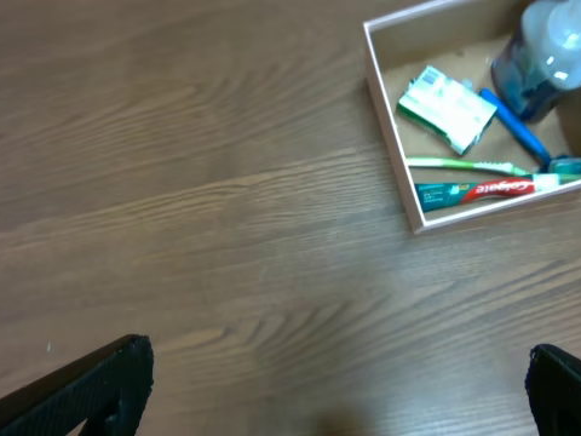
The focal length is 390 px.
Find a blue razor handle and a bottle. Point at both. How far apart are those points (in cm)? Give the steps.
Blue razor handle: pixel (523, 135), depth ~ 40.9 cm
Bottle: pixel (545, 66), depth ~ 33.0 cm
Gap across the image ~ 4.6 cm
Depth gap = 40.9 - 33.0 = 7.9 cm
Straight-line distance = sqrt(gap across the image**2 + depth gap**2) = sqrt(4.6**2 + 7.9**2) = 9.1 cm
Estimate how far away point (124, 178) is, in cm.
46.5
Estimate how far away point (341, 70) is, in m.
0.45
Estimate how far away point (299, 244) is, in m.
0.43
